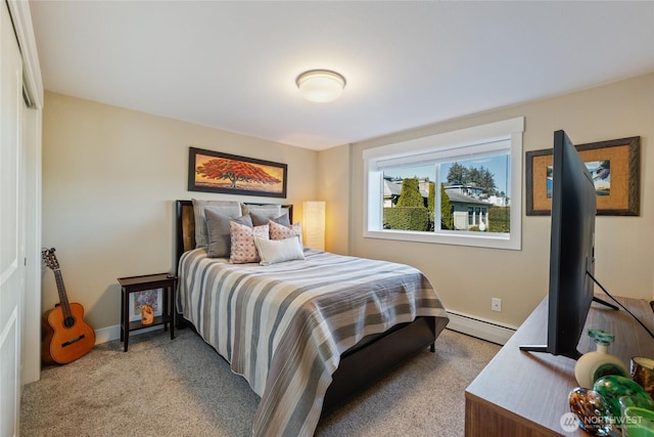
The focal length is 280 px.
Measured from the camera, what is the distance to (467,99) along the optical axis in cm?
240

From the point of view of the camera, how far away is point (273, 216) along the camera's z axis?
328cm

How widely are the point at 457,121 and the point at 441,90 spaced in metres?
0.76

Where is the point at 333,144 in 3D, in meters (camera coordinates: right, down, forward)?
(0.10, -1.05, 3.98)

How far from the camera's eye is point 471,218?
117 inches

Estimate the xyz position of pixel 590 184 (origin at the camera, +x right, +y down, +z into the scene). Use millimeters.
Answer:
(1098, -141, 1160)

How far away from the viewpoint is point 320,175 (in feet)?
14.1

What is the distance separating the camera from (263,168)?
367cm

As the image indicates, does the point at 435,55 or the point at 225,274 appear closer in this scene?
the point at 435,55

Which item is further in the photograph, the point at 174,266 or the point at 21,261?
the point at 174,266

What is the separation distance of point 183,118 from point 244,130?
2.19ft

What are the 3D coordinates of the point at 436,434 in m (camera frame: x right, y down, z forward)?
(0.60, 1.17, 1.51)

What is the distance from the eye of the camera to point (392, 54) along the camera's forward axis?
5.78 ft

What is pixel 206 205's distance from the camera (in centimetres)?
302

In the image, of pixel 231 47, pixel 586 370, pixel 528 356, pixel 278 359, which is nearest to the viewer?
pixel 586 370

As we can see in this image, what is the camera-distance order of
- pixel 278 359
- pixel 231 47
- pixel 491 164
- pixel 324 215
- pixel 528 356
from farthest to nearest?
pixel 324 215 → pixel 491 164 → pixel 231 47 → pixel 278 359 → pixel 528 356

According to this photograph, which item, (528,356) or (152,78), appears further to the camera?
(152,78)

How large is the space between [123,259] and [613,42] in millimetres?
4023

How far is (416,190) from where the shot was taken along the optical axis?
345 cm

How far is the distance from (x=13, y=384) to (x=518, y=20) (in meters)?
2.99

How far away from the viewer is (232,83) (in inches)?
84.9

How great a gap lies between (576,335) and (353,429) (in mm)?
1224

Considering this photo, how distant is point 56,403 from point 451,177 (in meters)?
3.74
